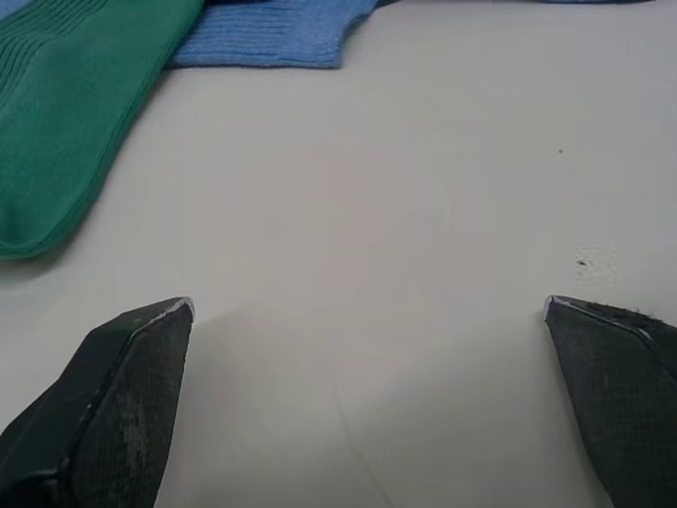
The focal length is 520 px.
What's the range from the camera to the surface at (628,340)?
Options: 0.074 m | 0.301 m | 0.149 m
0.074 m
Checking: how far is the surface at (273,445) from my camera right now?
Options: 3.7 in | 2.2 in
3.7 in
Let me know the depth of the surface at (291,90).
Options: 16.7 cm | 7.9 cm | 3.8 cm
16.7 cm
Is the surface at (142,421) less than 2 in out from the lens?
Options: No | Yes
No
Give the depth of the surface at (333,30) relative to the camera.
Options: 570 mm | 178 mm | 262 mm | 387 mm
178 mm
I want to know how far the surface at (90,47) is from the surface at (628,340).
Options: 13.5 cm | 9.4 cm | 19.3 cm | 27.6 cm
19.3 cm
